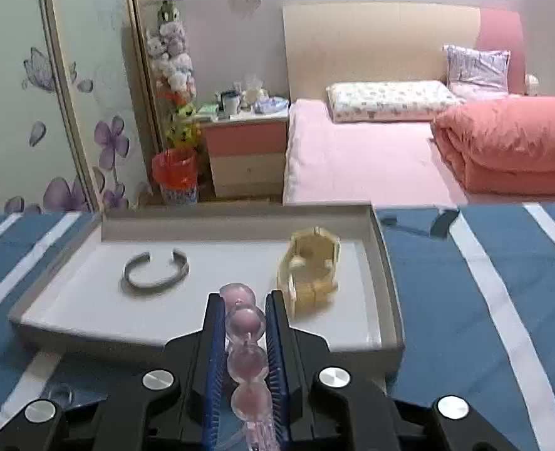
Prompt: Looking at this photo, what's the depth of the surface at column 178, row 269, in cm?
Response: ~38.8 centimeters

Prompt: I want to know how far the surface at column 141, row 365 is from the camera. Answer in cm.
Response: ~27.2 centimeters

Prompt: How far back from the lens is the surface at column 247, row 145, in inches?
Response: ~80.1 inches

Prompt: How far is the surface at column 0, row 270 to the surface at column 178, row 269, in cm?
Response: ~25.0 centimeters

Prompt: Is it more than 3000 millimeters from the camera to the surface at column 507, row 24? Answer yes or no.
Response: no

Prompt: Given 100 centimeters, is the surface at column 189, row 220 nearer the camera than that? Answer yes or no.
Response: yes

